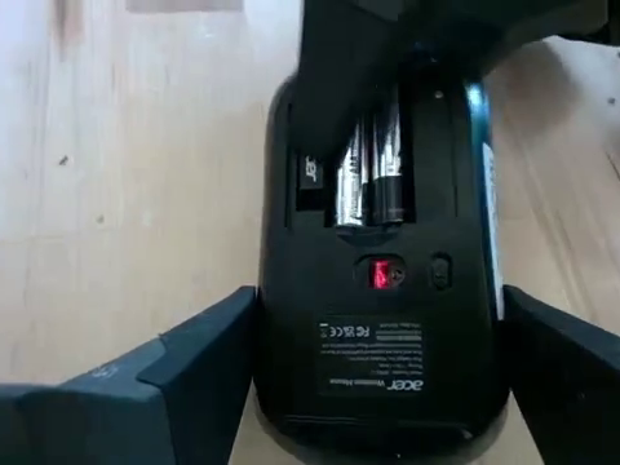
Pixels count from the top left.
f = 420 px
Depth to the batteries located at <372, 175>, please. Tell me briefly. -> Close to 4.1 inches.
I need the depth offset of pixel <120, 98> relative to pixel <380, 151>, please. Tell me briefly. -> About 1.7 inches further away.
farther from camera: pixel <482, 247> than pixel <114, 158>? Write 1 for yes and 0 for no. -> 0
Camera distance of pixel <317, 446>? Tell me briefly. -> Around 3.5 inches.
